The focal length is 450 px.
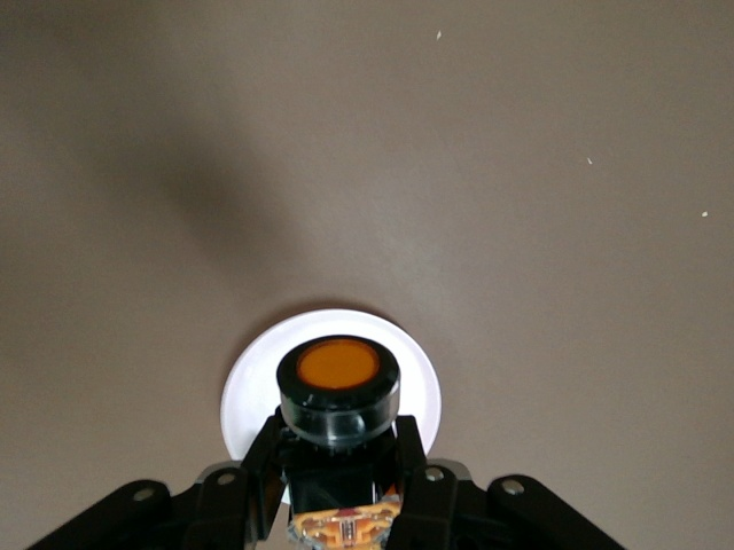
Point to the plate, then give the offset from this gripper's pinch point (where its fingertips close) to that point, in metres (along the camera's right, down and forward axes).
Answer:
[415,372], offset (0.051, 0.024, 0.224)

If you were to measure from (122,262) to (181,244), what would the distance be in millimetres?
47

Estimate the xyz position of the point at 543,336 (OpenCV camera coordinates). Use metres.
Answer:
(0.158, 0.054, 0.404)

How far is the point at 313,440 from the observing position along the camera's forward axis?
12.7 cm

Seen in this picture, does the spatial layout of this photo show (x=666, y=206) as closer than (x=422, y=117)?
No

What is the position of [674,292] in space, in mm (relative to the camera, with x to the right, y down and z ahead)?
(288, 15, 415)

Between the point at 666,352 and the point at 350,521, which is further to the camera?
the point at 666,352

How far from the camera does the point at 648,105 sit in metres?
0.376

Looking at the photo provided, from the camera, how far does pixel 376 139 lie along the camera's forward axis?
350 mm

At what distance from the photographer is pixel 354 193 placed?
1.169ft

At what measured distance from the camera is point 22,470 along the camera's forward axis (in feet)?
1.184

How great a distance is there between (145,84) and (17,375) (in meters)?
0.247

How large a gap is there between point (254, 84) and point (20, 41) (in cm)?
15.8

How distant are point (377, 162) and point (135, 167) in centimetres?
18.3

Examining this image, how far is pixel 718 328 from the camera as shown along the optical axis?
1.409ft

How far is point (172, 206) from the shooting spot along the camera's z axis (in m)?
0.339

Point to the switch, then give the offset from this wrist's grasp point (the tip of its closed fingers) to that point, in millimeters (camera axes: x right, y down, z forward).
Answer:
(336,389), offset (1, -28, -36)

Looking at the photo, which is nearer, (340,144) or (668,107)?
(340,144)

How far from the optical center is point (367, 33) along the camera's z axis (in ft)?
1.098
